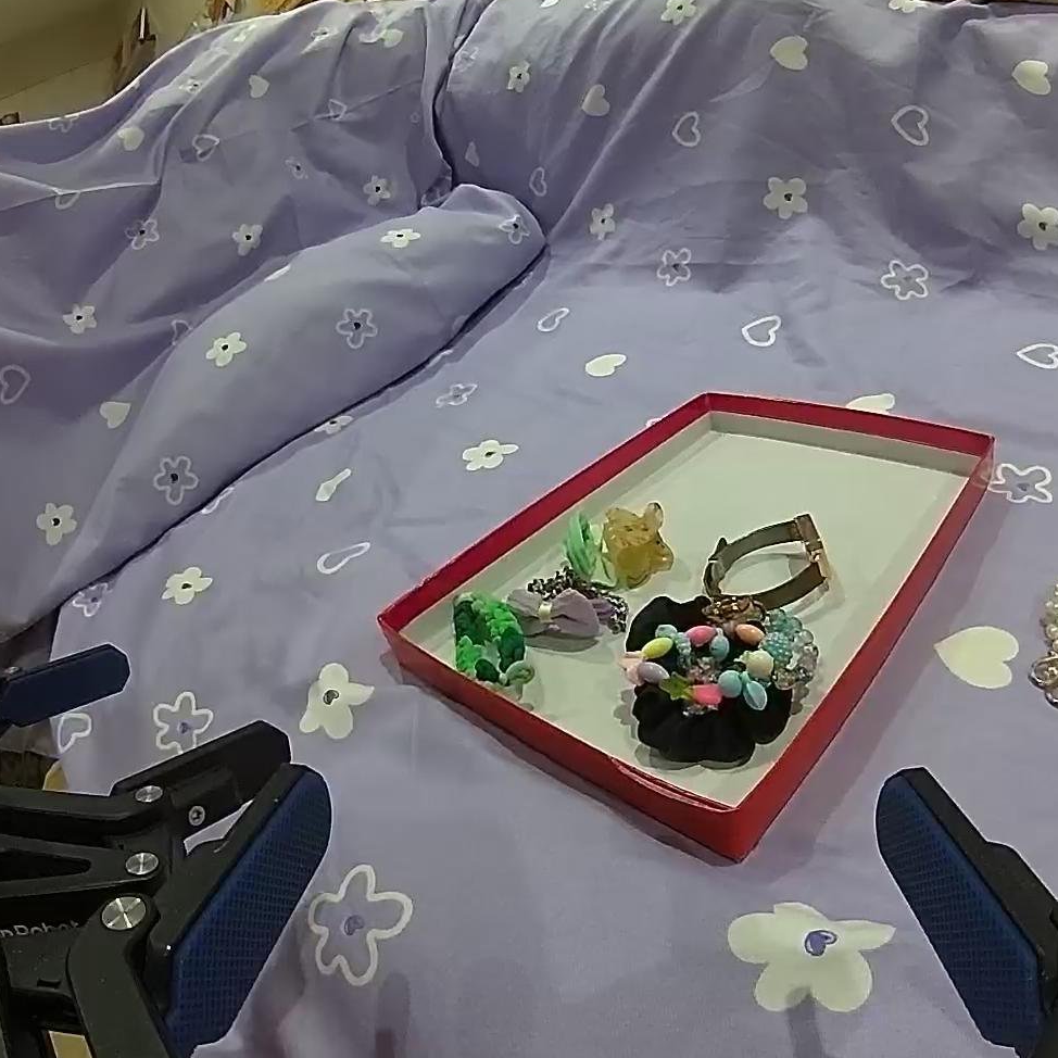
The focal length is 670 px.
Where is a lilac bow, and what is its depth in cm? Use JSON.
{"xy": [569, 614], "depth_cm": 30.2}
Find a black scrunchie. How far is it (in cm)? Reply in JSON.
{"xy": [714, 737], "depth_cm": 23.0}
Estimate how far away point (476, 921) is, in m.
0.180
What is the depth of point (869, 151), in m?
0.472
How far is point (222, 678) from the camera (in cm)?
35.4
